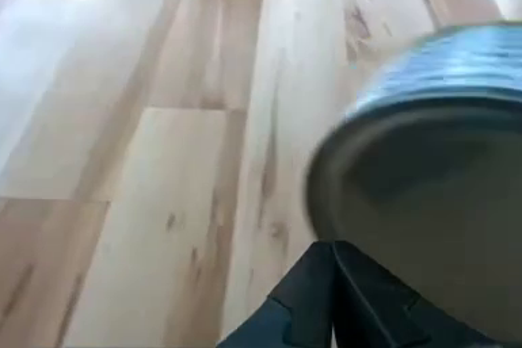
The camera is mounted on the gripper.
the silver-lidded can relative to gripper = right 3 cm, up 3 cm, back 2 cm
